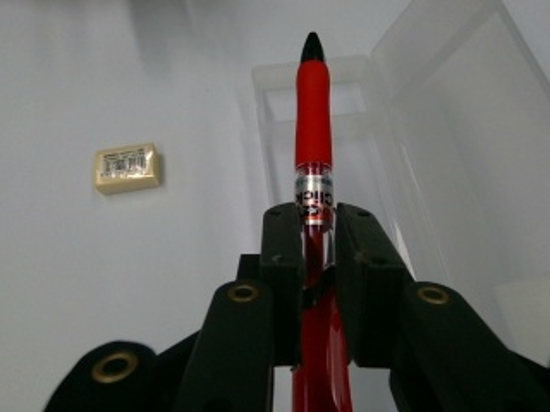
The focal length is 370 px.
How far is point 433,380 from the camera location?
0.053 m

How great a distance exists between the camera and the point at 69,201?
0.210 meters

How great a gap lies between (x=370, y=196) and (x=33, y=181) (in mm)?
193

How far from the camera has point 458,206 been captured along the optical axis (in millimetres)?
204

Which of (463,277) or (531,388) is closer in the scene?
(531,388)

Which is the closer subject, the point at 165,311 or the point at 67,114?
the point at 165,311

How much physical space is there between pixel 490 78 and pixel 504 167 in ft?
0.124

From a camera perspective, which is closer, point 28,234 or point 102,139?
point 28,234

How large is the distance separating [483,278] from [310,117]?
145 millimetres

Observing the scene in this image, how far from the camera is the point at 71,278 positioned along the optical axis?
192mm

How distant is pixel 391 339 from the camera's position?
7.0cm

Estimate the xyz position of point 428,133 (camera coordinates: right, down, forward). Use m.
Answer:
(0.076, -0.036, 0.183)

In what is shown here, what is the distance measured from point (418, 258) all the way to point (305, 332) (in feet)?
0.421

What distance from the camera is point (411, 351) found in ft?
0.211

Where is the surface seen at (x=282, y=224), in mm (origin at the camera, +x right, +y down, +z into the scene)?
(2, 4, 86)

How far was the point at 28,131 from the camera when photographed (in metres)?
0.230

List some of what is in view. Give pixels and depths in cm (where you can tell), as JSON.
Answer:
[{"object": "red pen", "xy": [311, 110], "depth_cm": 9.7}, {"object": "eraser", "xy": [126, 165], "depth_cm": 20.3}, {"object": "clear plastic case", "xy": [430, 146]}]

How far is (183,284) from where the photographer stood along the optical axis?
0.622 feet
